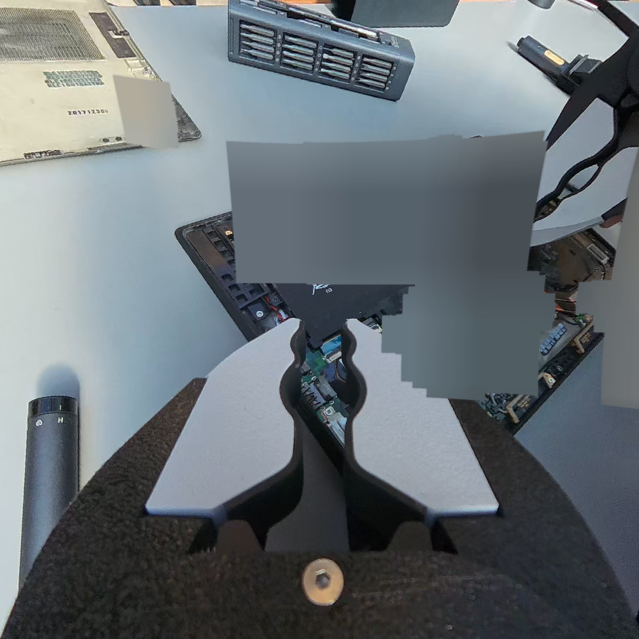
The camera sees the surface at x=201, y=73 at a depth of 31.1 centimeters.
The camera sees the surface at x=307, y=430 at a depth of 17.3 centimeters.
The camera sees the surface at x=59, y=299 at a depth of 18.0 centimeters.
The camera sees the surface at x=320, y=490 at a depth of 15.9 centimeters.
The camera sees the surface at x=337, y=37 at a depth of 32.2 centimeters.
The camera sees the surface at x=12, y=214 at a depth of 19.9 centimeters.
